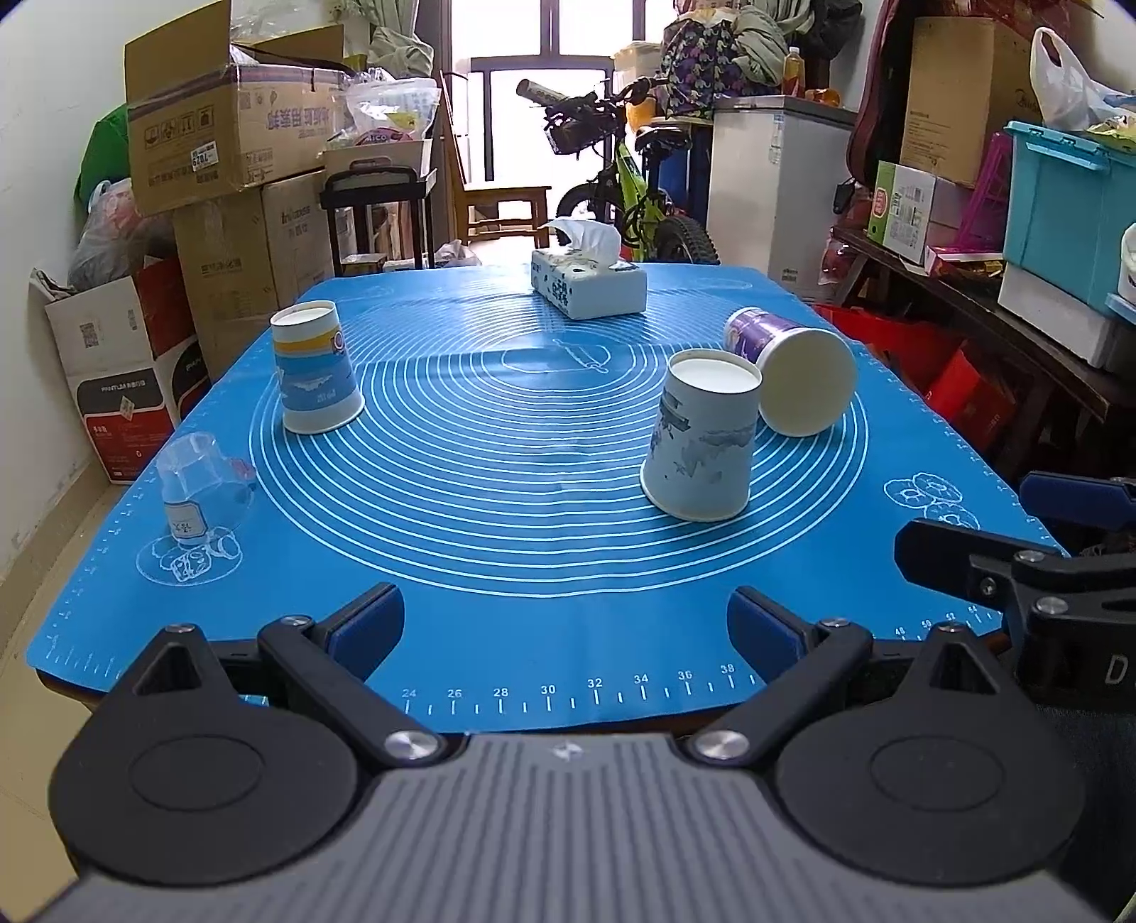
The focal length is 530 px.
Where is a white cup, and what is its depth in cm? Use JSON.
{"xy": [700, 459], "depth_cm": 26.9}
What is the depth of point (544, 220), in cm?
190.8
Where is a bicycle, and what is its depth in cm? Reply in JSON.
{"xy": [632, 213], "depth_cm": 117.4}
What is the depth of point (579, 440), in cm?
35.3
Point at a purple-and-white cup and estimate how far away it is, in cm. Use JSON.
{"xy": [806, 366], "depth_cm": 33.2}
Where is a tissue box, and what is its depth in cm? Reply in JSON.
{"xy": [586, 290], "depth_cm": 51.7}
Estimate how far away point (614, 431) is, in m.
0.36
